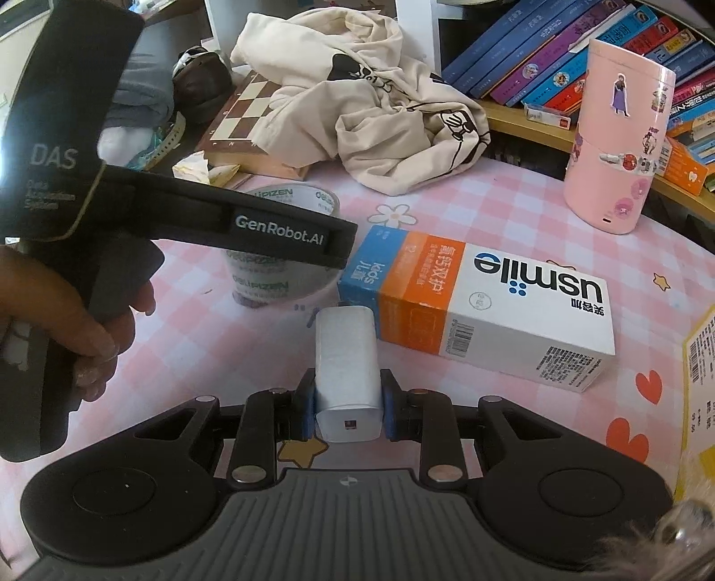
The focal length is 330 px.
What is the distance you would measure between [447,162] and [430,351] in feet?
0.63

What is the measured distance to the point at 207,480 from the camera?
0.05 meters

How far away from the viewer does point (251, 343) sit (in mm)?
199

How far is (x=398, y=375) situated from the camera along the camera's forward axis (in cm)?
17.3

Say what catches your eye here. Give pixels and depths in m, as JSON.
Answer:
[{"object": "toothpaste box", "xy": [483, 309], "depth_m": 0.147}, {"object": "pink checked worktop", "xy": [514, 210], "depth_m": 0.256}, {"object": "small white charger block", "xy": [346, 371], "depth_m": 0.118}]

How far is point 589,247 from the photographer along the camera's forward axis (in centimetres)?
21.8

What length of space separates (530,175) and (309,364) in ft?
0.95

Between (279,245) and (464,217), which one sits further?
(464,217)

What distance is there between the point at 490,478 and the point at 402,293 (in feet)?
0.37

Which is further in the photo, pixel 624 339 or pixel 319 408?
pixel 624 339

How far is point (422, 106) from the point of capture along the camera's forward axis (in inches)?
10.99

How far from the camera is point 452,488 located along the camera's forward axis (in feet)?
0.17

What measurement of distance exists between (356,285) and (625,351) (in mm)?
178

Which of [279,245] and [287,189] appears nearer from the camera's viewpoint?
[279,245]

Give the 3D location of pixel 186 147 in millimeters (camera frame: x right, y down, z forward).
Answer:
(-204, -193, 362)

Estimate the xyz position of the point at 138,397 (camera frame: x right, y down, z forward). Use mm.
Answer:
(-134, 64, 180)

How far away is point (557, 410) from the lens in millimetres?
144

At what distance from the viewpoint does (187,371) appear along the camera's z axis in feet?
0.62
